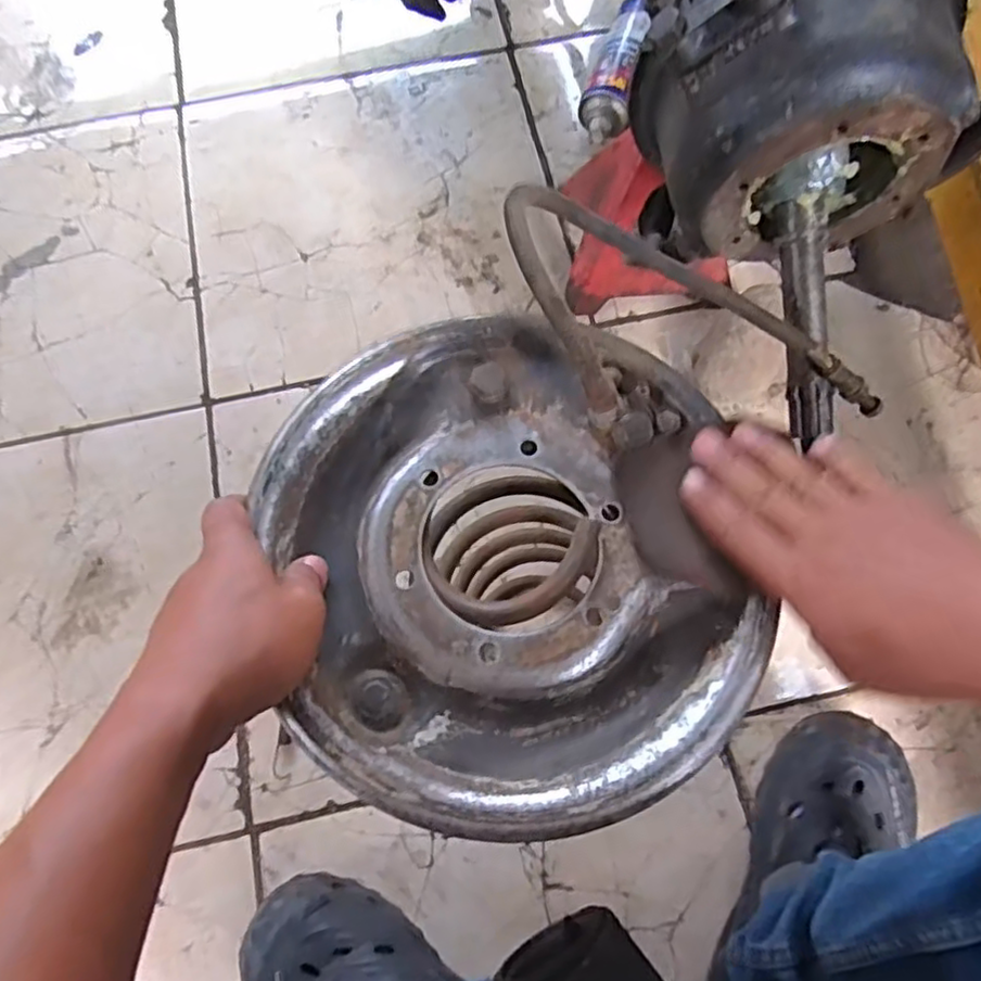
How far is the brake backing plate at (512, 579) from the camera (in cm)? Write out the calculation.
Opposite edges: (311, 391), (649, 807)
Physical span ≈ 27.7 cm
Apparent span = √((649 − 311)² + (807 − 391)²) = 536 px
Focal length ≈ 740 px
Depth = focal length × physical span ÷ apparent span = 740 × 27.7 ÷ 536 = 38.2 cm
